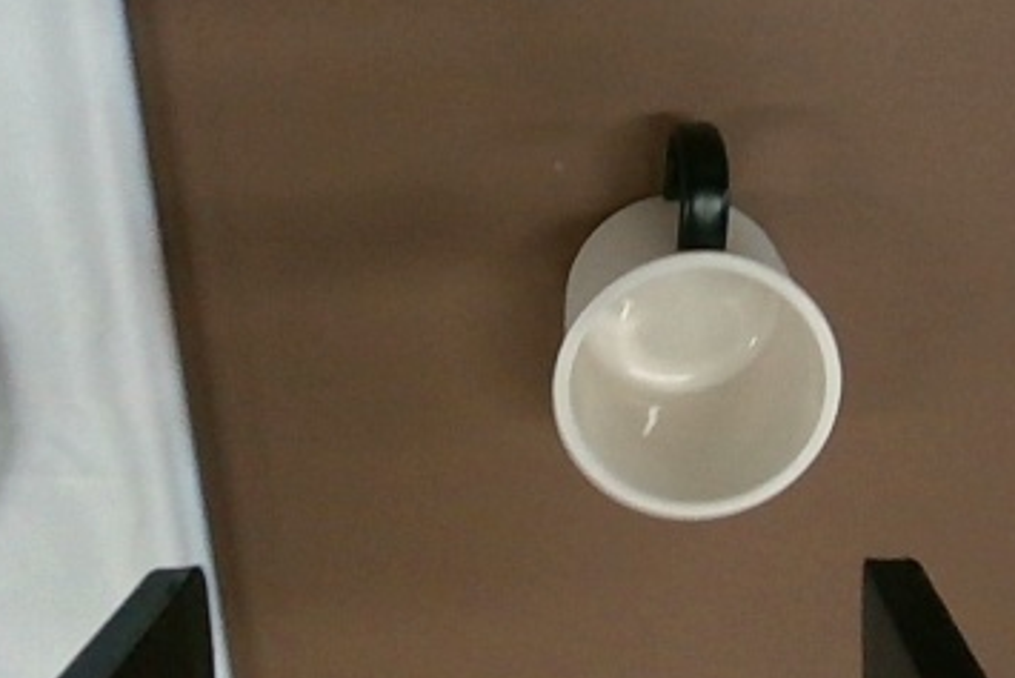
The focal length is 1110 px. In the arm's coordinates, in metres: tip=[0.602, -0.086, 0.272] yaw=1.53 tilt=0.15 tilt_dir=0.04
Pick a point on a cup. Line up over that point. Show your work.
Cup: at (696, 376)
Where the gripper would land: (566, 149)
Gap right in the picture ≈ 0.051 m
Gap up in the picture ≈ -0.096 m
Picture right, in the arm's axes = (cos(yaw), sin(yaw)) = (cos(1.53), sin(1.53)) = (0.041, 0.999)
Picture up, in the arm's axes = (-sin(yaw), cos(yaw)) = (-0.999, 0.041)
Move = gap right · picture right + gap up · picture up = 0.051 · (0.041, 0.999) + (-0.096) · (-0.999, 0.041) = (0.098, 0.047) m
Target = tip + move = (0.602, -0.086) + (0.098, 0.047) = (0.700, -0.039) m
Distance to move = √(0.098² + 0.047²) = 0.109 m
Lined up to begin with (within 0.02 m)? 0.109 ≥ 0.02, so no
